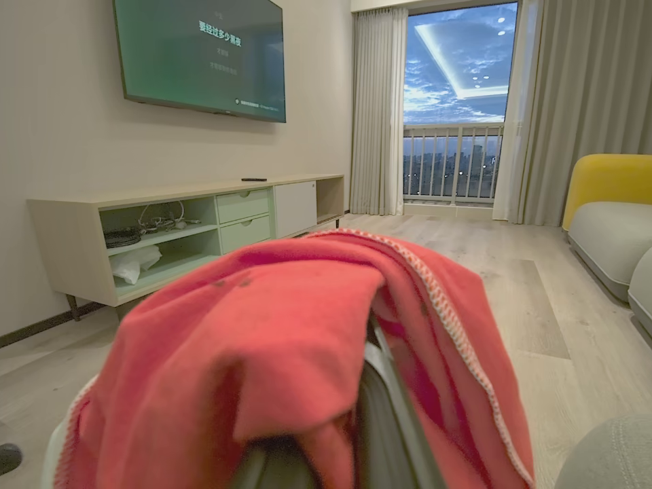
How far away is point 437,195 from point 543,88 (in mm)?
1337

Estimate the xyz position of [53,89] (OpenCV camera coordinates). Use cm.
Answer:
(-97.2, -55.4, 119.9)

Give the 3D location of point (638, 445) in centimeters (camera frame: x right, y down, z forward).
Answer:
(34.0, 21.8, 34.1)

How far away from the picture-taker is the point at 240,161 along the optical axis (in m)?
2.130

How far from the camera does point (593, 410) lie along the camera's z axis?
2.747 ft

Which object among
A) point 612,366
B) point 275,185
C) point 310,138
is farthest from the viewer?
point 310,138

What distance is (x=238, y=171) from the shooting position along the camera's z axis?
2117 millimetres

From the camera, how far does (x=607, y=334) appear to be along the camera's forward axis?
1.187 meters

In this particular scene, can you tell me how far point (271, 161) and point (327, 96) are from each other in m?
1.067

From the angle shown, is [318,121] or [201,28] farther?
[318,121]

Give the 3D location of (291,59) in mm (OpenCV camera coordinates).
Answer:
(-252, -1368, 2493)

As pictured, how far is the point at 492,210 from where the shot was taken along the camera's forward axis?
331.4cm

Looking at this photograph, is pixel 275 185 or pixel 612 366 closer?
pixel 612 366

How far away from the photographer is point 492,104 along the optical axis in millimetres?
3218

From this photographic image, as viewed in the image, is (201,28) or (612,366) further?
(201,28)

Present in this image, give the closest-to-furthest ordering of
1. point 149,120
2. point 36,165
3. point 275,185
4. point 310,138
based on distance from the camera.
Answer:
point 36,165
point 149,120
point 275,185
point 310,138

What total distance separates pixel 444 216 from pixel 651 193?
1680mm

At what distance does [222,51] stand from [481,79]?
2.570 meters

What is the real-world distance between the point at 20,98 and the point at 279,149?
5.069 ft

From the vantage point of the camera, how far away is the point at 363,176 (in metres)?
3.634

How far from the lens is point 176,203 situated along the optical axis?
1.519m

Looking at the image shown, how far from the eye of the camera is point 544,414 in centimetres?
83.5

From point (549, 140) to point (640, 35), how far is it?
99.3 centimetres
